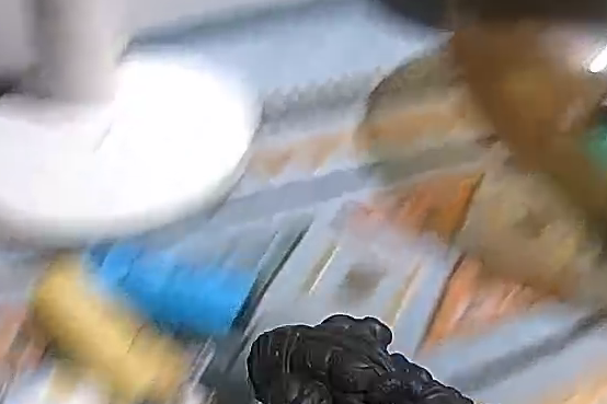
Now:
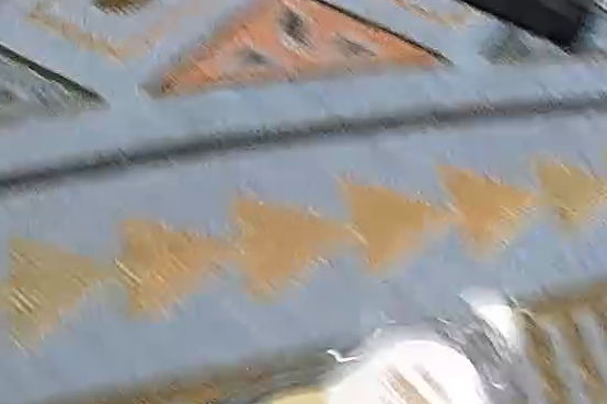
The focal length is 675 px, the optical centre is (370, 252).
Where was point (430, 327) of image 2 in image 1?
out of view
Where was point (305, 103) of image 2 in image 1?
out of view
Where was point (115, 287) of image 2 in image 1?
out of view
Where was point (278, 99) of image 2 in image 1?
out of view
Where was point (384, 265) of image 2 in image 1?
out of view
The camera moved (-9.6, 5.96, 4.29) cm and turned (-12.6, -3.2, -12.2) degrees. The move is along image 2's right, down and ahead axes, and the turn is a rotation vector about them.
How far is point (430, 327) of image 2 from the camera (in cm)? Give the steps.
In image 1: out of view, so can't triangulate
Depth ≈ 14.7 cm
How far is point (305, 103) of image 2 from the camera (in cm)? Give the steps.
In image 1: out of view, so can't triangulate
Depth ≈ 17.4 cm
